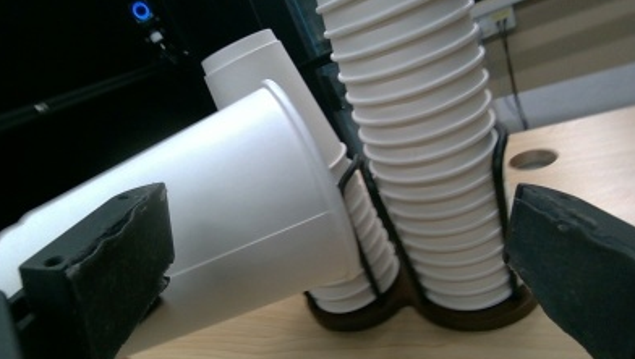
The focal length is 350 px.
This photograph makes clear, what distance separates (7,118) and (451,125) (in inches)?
45.96

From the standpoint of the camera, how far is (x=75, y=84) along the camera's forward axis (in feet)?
3.616

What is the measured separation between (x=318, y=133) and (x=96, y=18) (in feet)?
4.407

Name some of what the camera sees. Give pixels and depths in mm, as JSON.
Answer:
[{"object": "holder", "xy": [420, 309], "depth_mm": 286}]

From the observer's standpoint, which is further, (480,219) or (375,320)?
(375,320)

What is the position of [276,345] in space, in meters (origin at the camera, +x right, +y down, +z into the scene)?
(-0.038, 0.154, 0.325)

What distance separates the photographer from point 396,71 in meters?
0.191

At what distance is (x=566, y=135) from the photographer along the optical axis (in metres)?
0.438

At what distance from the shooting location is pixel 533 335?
0.780ft

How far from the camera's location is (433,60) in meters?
0.187

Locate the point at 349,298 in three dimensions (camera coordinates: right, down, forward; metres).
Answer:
(0.026, 0.100, 0.299)

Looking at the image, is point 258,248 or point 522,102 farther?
point 522,102

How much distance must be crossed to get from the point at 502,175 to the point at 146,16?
148.3 cm

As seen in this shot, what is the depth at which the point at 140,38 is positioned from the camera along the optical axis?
4.387ft

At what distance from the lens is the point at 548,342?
0.230 m

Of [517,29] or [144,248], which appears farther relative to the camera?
[517,29]

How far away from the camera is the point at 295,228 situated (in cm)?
13.1

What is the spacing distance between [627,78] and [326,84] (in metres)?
1.191
